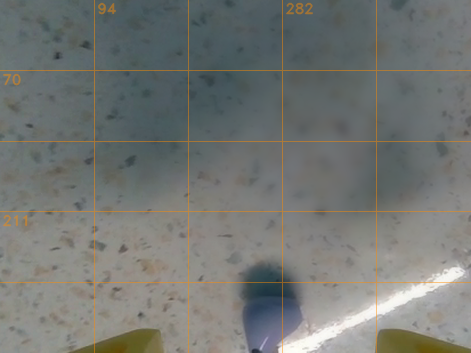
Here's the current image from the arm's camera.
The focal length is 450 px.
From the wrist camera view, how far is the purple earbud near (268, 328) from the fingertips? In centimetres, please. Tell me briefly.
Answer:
Measured at the fingertips, my distance to the purple earbud near (268, 328) is 2.5cm.
